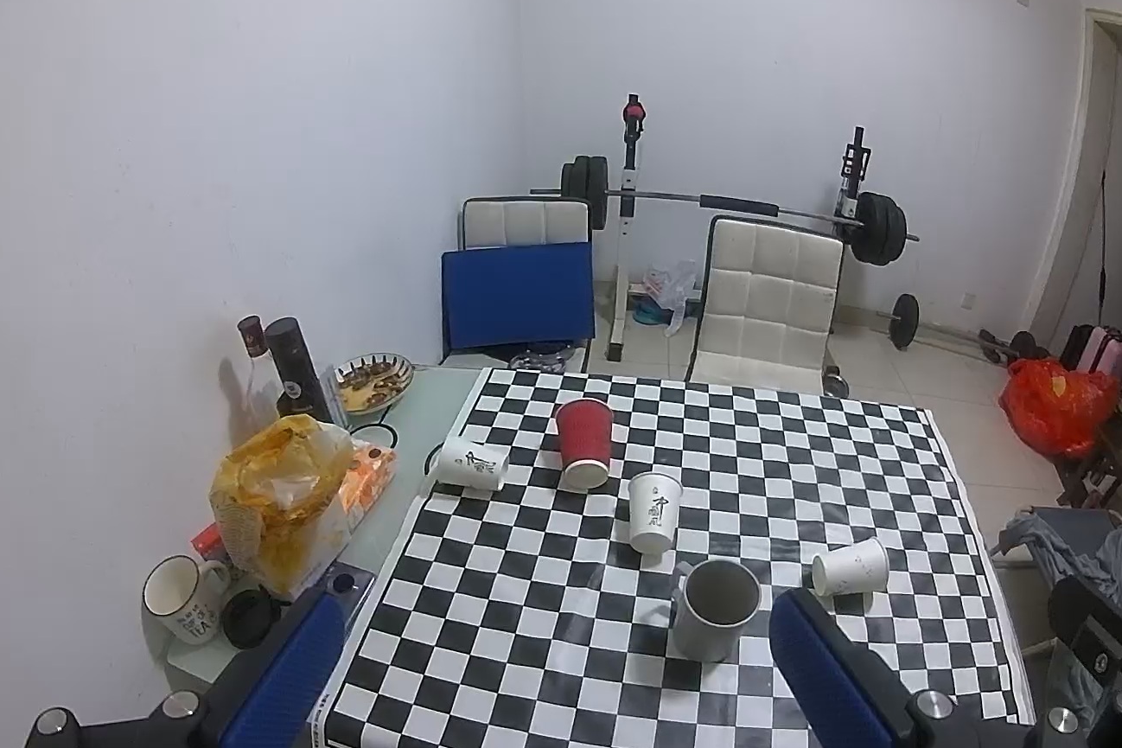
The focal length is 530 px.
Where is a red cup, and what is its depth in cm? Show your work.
Position in the image: (585, 444)
Endpoints: (584, 398), (584, 491)
Span in the image = 491 - 398 = 93 px
Real span ≈ 13.9 cm
Distance = focal length * real span / span in the image = 530 * 13.9 / 93 = 79.2 cm
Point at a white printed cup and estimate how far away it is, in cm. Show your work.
Position in the image: (654, 513)
Endpoints: (649, 556), (656, 471)
Span in the image = sqrt((656 - 649)^2 + (556 - 471)^2) = 85 px
Real span ≈ 11.2 cm
Distance = focal length * real span / span in the image = 530 * 11.2 / 85 = 69.8 cm
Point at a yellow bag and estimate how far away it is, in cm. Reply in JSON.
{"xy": [278, 500], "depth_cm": 48.8}
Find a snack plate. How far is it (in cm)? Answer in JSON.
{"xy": [373, 380], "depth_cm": 98.0}
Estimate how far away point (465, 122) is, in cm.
149.6
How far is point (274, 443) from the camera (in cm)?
52.5
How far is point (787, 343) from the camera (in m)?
1.50
